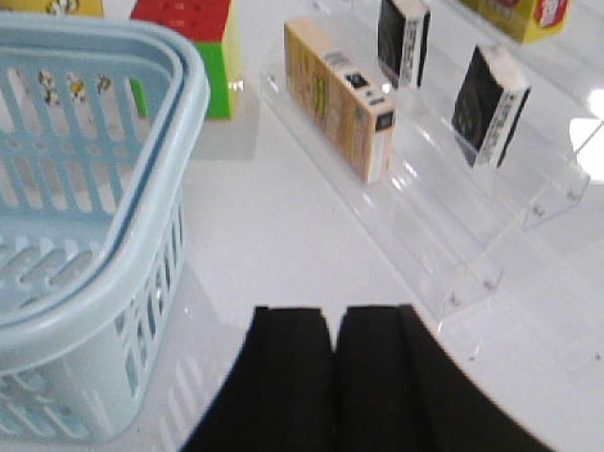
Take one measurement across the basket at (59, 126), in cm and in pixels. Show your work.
Real size ≈ 24.8 cm
Opposite edges: (46, 439), (63, 19)
Apparent size = √((63 − 46)² + (439 − 19)²) = 420 px
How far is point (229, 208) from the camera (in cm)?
53.3
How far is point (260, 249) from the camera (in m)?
0.504
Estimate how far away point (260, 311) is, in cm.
10.9
